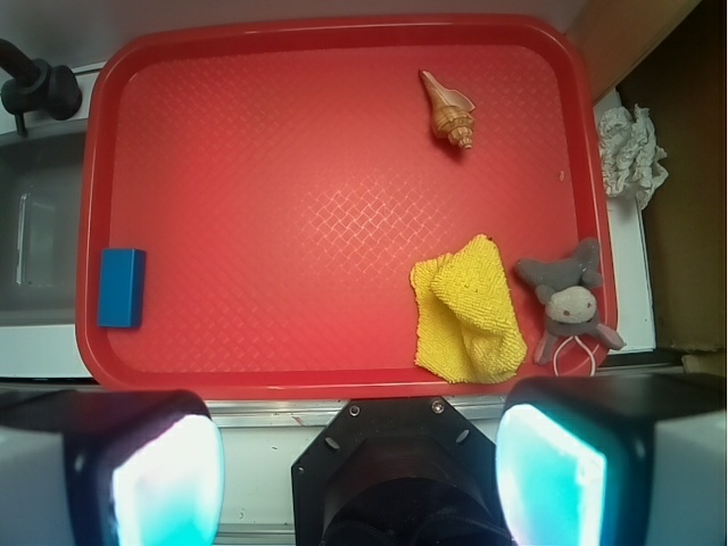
- farther from camera (the spot at pixel (498, 217) vs the grey plush mouse located at (567, 299)): the spot at pixel (498, 217)
- Distance (the grey plush mouse located at (567, 299), the shell located at (447, 110)): 162 mm
- depth of the shell located at (447, 110): 281 mm
- the spot at pixel (498, 217) to the spot at pixel (597, 256) dist: 75 mm
- the spot at pixel (345, 406) ↔ the spot at pixel (373, 419) distance: 22 mm
